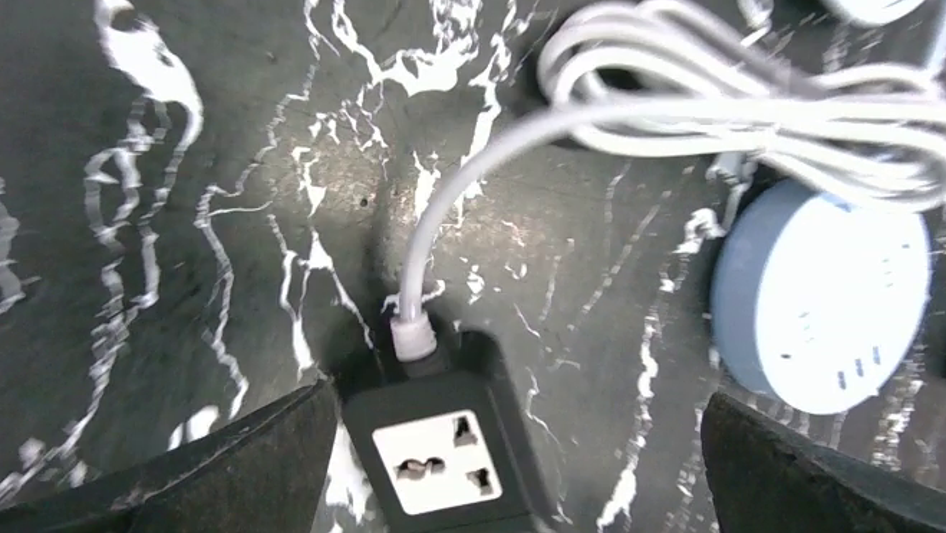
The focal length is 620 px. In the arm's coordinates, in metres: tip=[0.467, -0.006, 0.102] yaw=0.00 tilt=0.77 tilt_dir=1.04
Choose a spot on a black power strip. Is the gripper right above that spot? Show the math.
Black power strip: pixel (434, 424)
Where the gripper would land: (444, 347)
Error right in the image ≈ -0.006 m
Error up in the image ≈ -0.022 m
Image right, in the arm's axes = (cos(yaw), sin(yaw)) = (cos(0.00), sin(0.00)) = (1.000, 0.000)
Image up, in the arm's axes = (-sin(yaw), cos(yaw)) = (0.000, 1.000)
Move = error right · image right + error up · image up = -0.006 · (1.000, 0.000) + (-0.022) · (0.000, 1.000) = (-0.006, -0.022) m
Goal = tip + move = (0.467, -0.006) + (-0.006, -0.022) = (0.461, -0.028) m
Distance to move = √((-0.006)² + (-0.022)²) = 0.023 m
Lined up (within 0.02 m)? 0.023 ≥ 0.02, so no
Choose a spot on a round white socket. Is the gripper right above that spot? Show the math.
Round white socket: pixel (823, 267)
Where the gripper would land: (444, 347)
Error right in the image ≈ 0.172 m
Error up in the image ≈ 0.014 m
Image right, in the arm's axes = (cos(yaw), sin(yaw)) = (cos(0.00), sin(0.00)) = (1.000, 0.000)
Image up, in the arm's axes = (-sin(yaw), cos(yaw)) = (0.000, 1.000)
Move = error right · image right + error up · image up = 0.172 · (1.000, 0.000) + 0.014 · (0.000, 1.000) = (0.172, 0.014) m
Goal = tip + move = (0.467, -0.006) + (0.172, 0.014) = (0.639, 0.008) m
Distance to move = √(0.172² + 0.014²) = 0.173 m
Lined up (within 0.02 m)? 0.173 ≥ 0.02, so no
